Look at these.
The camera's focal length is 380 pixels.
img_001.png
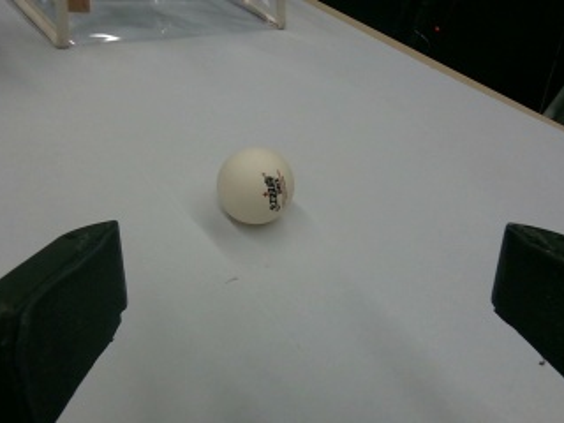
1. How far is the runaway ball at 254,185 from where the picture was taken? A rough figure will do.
18 cm
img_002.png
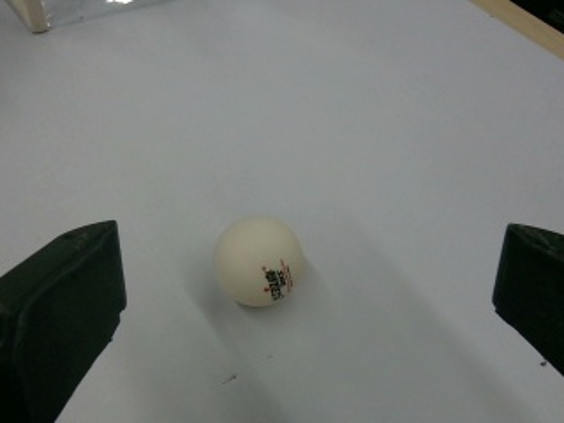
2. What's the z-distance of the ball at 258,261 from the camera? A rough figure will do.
15 cm
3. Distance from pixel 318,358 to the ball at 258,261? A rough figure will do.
6 cm
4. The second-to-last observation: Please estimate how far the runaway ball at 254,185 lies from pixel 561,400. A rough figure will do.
16 cm
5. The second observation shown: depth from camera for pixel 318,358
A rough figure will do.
17 cm
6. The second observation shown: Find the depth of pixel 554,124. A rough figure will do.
29 cm
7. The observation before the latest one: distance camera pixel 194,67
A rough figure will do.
33 cm
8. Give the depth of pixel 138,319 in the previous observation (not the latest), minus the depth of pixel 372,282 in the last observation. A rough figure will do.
-4 cm
